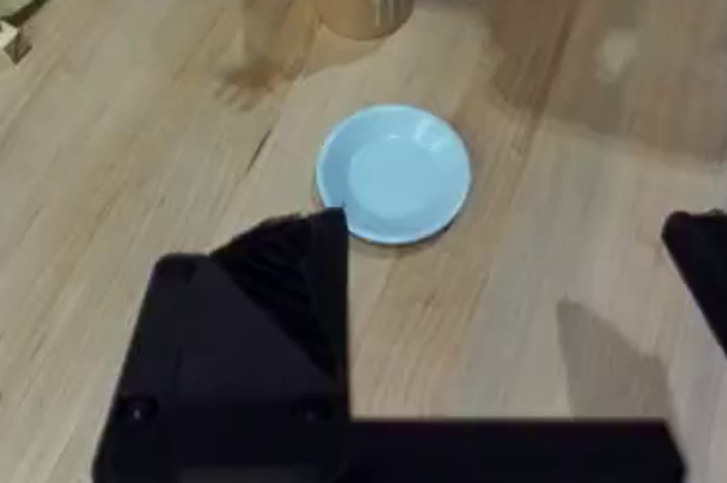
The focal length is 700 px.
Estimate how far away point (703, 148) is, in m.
0.369
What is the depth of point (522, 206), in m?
0.358
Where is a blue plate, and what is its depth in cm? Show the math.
Pixel: (396, 158)
Endpoints: (317, 175), (470, 175)
Span in the image = 470 - 317 = 153 px
Actual span: about 7.8 cm
Depth = focal length * actual span / span in the image = 700 * 7.8 / 153 = 35.7 cm
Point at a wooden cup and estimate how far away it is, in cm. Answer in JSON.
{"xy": [348, 4], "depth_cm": 38.4}
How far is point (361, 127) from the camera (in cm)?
37.2
